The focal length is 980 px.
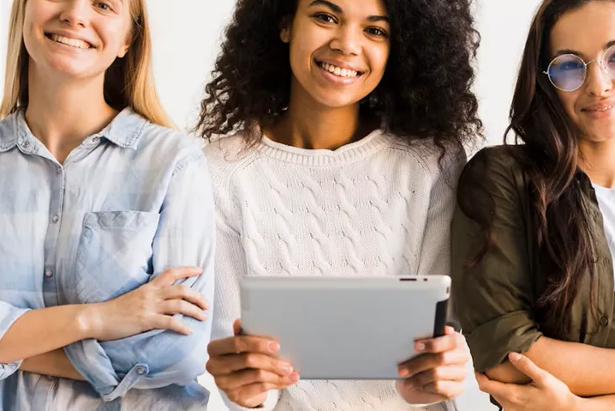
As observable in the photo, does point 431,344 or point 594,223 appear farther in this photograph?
point 594,223

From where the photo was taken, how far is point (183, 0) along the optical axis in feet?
9.58

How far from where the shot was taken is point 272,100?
1.94m

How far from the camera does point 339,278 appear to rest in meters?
1.35

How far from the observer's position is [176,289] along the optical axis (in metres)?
1.55

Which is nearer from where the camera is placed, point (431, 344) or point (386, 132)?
point (431, 344)

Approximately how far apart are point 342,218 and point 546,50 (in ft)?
1.63

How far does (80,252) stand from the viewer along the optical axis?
1581mm

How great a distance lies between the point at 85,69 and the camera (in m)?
1.67

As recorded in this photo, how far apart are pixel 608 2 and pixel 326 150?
22.7 inches

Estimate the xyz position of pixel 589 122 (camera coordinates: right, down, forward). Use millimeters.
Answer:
(514, -151, 1776)

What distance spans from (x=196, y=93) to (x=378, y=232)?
1289 millimetres

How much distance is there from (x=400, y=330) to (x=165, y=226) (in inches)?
17.4

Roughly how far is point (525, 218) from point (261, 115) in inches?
21.5

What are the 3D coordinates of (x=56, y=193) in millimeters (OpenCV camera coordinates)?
(-422, -20, 1641)

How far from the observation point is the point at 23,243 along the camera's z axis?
1602 millimetres

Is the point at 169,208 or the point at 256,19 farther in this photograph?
the point at 256,19

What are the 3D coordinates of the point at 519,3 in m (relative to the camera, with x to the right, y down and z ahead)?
(0.64, -0.61, 2.95)

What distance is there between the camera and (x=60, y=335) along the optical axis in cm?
151

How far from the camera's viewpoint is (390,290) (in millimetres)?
1365

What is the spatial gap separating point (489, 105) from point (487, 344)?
1.42 meters
